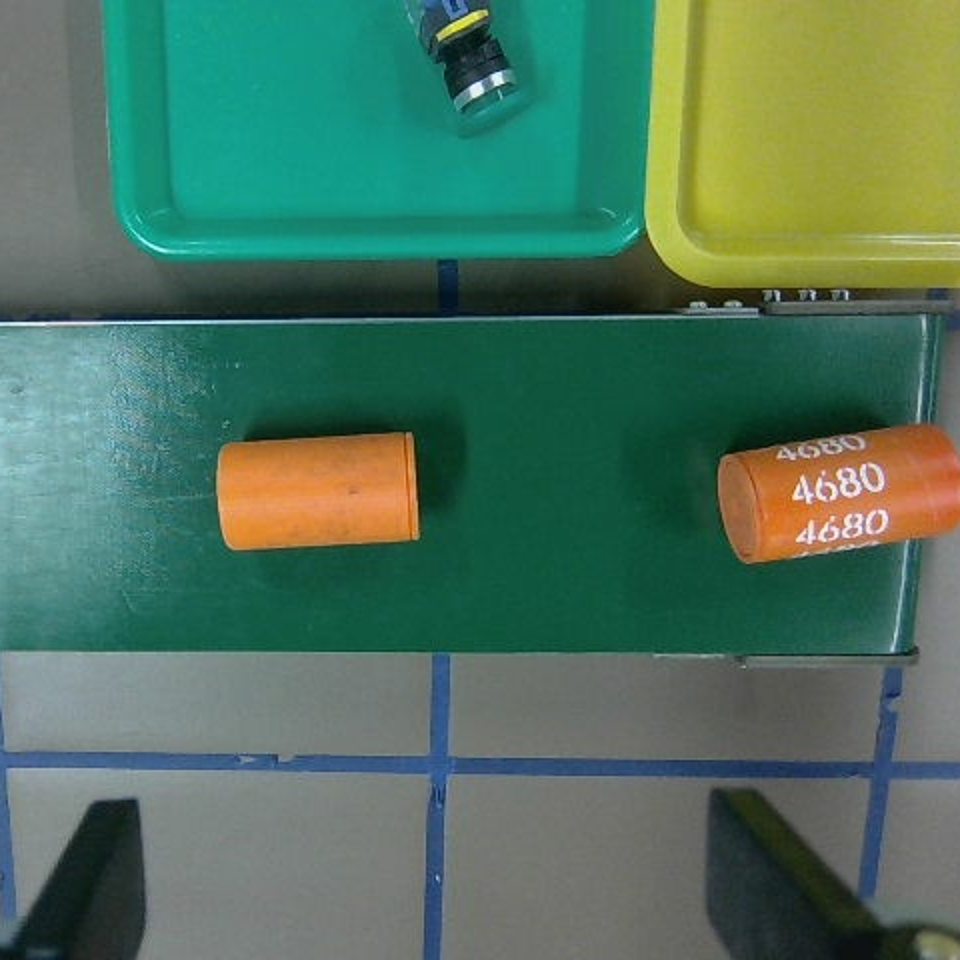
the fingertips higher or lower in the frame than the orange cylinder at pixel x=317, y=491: lower
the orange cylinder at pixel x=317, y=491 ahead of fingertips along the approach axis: 22.0 cm
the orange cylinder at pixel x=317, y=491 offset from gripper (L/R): 2.6 cm left
